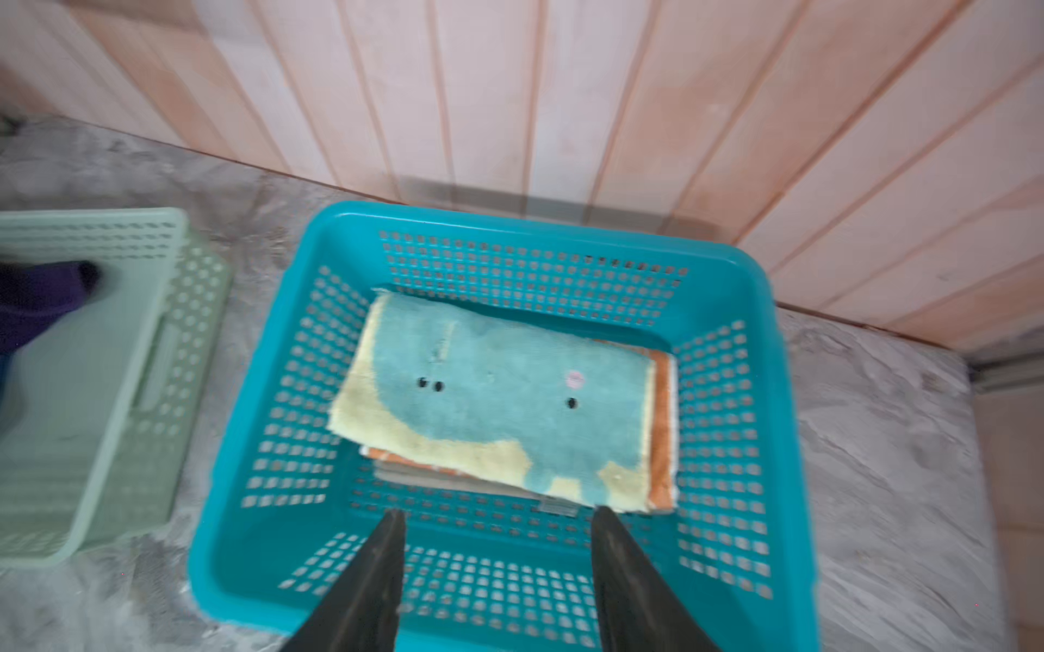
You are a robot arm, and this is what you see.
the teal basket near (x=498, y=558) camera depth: 11.1 inches
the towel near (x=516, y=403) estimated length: 9.7 inches
